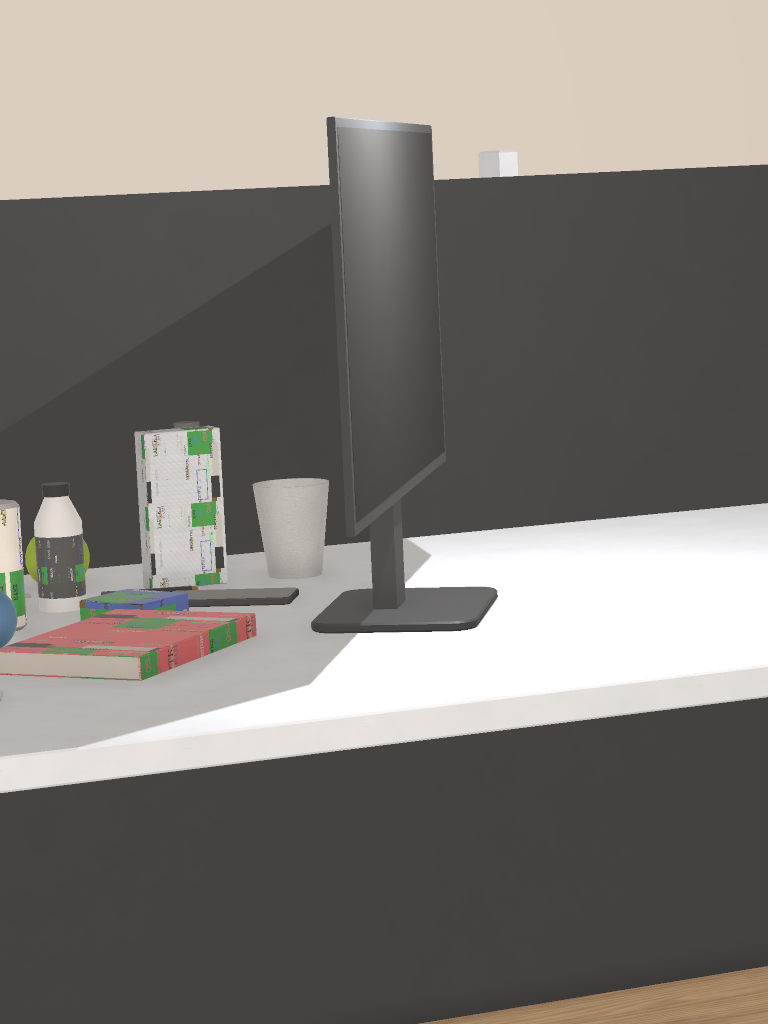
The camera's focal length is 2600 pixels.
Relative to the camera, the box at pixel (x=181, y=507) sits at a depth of 9.6ft.
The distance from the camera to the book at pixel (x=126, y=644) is 8.1ft.
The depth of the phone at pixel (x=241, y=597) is 9.2ft.
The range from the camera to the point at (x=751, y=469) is 11.8ft.
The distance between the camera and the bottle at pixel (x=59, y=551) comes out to 9.2ft.
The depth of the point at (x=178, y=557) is 9.6ft.
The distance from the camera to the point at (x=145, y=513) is 9.6ft.
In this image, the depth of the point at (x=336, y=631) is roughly 8.5ft.
